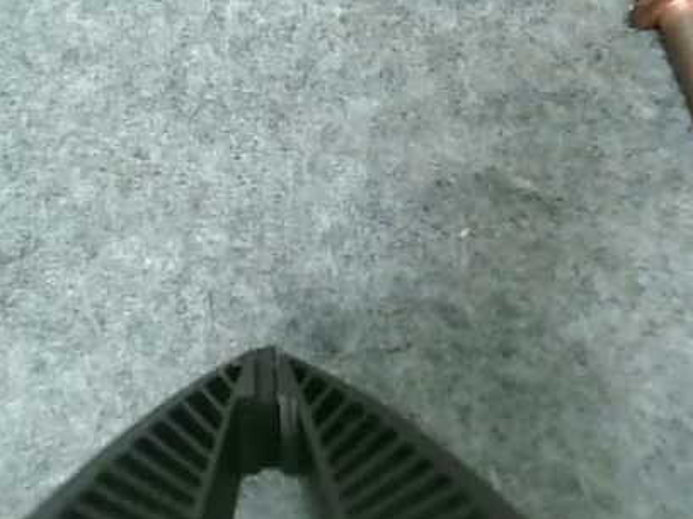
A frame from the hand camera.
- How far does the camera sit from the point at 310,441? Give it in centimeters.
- 10.6 centimeters
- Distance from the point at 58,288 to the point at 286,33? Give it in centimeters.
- 7.9 centimeters
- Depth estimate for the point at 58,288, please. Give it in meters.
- 0.164 meters
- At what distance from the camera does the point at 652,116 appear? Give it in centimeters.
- 17.7 centimeters
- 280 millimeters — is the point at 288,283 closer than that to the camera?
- yes
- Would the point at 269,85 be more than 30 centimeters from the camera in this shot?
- no
